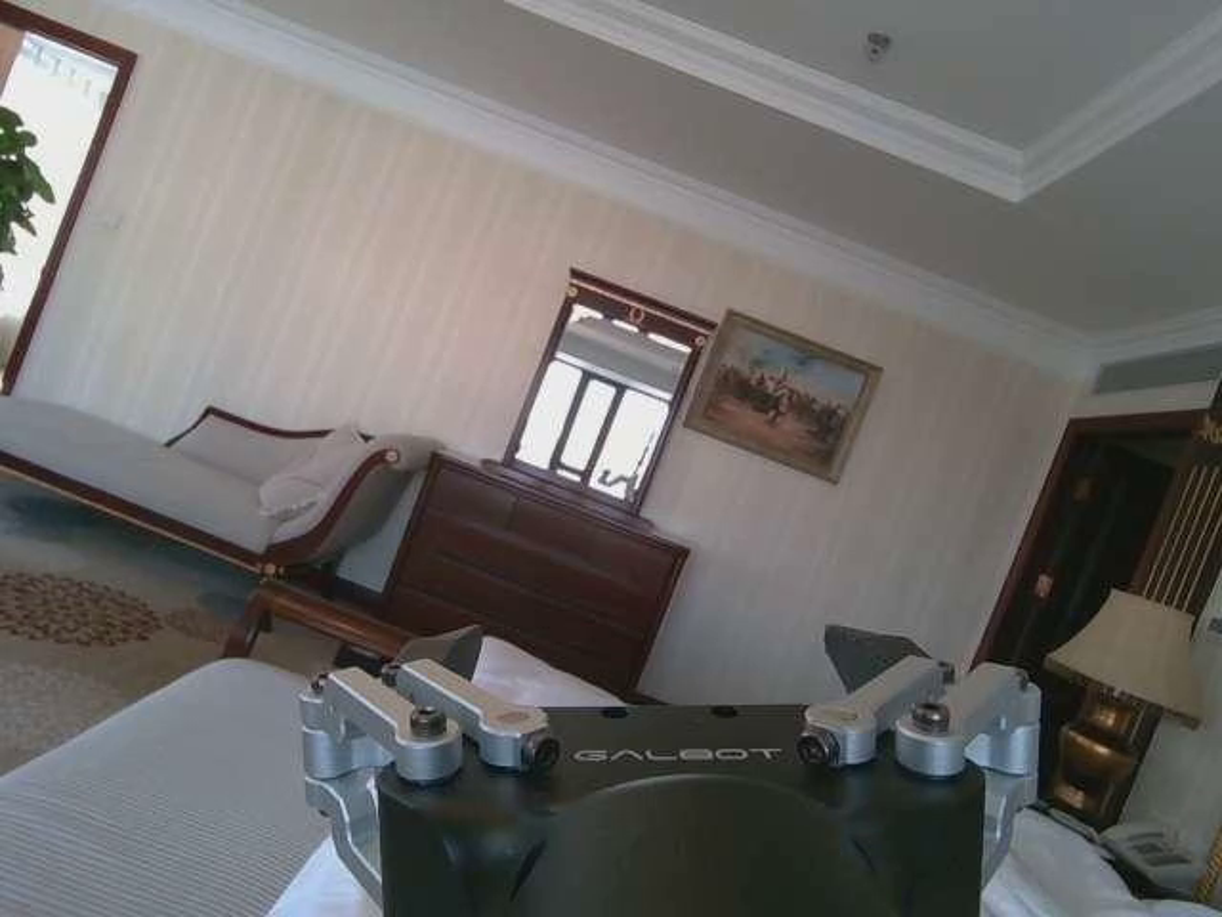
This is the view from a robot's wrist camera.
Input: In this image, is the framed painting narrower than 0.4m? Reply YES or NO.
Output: NO
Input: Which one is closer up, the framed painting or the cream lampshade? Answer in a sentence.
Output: It's the cream lampshade.
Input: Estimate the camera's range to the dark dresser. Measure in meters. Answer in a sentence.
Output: That's 3.20m.
